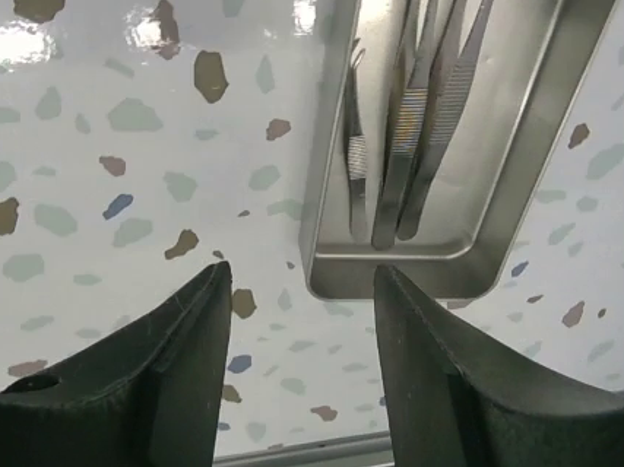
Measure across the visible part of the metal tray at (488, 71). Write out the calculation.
Actual size ≈ 9.1 cm
Edge pixels: (330, 45), (577, 86)
Apparent size = √((577 − 330)² + (86 − 45)²) = 250 px
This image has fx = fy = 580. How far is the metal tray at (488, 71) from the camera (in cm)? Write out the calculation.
Distance = focal length × actual size ÷ apparent size = 580 × 9.1 ÷ 250 = 21.1 cm
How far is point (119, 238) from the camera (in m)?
0.249
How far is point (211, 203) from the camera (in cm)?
24.6
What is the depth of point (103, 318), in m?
0.276
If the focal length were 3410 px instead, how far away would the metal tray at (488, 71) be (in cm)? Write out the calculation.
Distance = focal length × actual size ÷ apparent size = 3410 × 9.1 ÷ 250 = 124.1 cm
